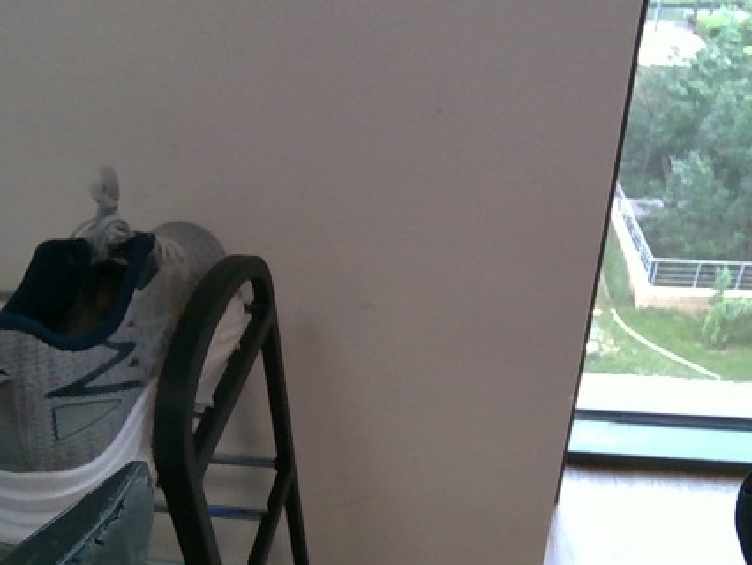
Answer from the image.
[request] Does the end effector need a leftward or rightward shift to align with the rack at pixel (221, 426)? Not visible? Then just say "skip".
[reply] left
